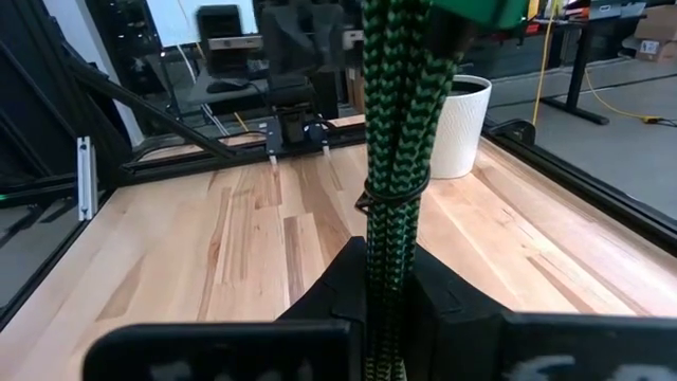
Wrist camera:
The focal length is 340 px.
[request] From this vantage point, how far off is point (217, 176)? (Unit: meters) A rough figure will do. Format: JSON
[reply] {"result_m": 0.64}
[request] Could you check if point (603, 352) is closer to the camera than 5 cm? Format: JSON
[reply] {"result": true}
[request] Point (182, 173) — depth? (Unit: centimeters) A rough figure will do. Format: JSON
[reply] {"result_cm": 65}
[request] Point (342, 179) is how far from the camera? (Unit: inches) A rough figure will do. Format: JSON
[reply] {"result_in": 23}
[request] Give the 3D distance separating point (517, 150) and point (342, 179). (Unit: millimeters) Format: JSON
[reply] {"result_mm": 303}
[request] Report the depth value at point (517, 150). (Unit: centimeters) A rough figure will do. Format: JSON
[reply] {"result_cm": 58}
